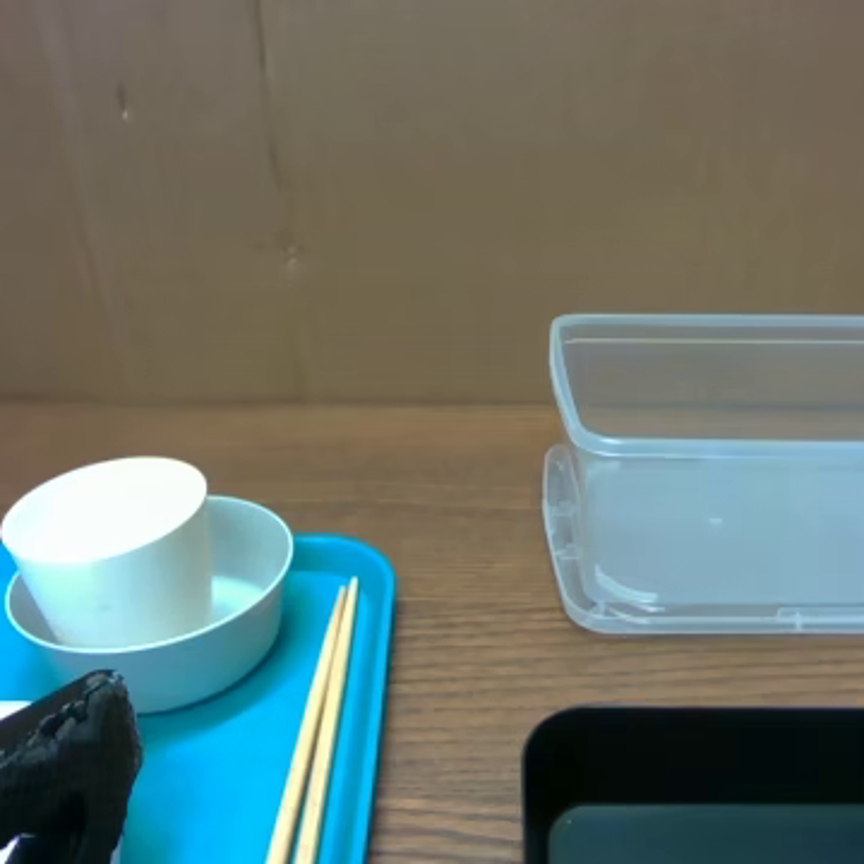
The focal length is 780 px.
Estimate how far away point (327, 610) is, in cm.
39.5
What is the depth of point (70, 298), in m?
0.602
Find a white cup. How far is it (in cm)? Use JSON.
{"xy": [104, 531], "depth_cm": 31.3}
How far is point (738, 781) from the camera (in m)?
0.285
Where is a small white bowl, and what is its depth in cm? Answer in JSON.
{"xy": [178, 670], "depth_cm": 32.0}
